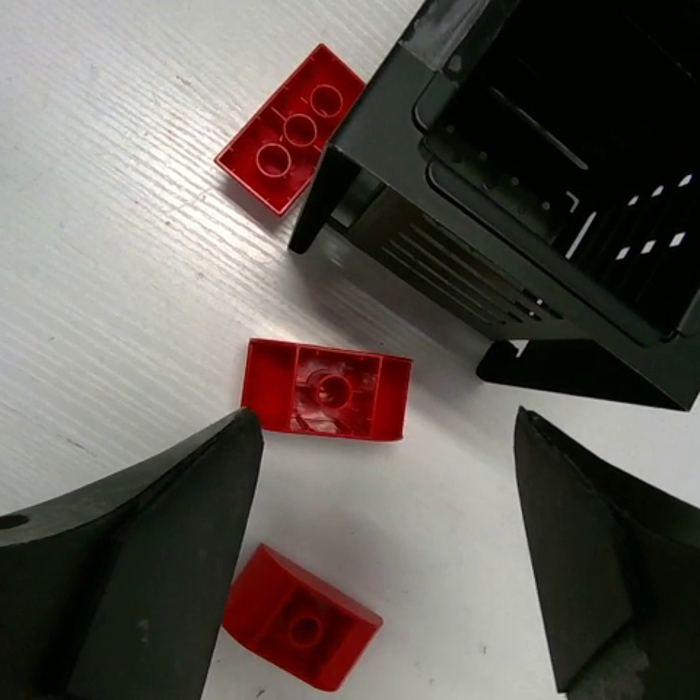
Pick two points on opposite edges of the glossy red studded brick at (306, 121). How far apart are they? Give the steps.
Real size ≈ 6.2 cm
Edges: (247, 188), (351, 72)
Size in pixels = sqrt((351 - 247)^2 + (188 - 72)^2) = 156 px
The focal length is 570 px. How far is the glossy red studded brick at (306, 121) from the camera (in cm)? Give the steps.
Distance from the camera = focal length * real size / size in pixels = 570 * 6.2 / 156 = 22.7 cm
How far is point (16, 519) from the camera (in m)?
0.08
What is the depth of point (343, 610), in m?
0.23
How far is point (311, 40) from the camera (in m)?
0.24
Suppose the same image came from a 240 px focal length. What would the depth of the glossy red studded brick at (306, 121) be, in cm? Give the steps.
Distance from the camera = focal length * real size / size in pixels = 240 * 6.2 / 156 = 9.5 cm
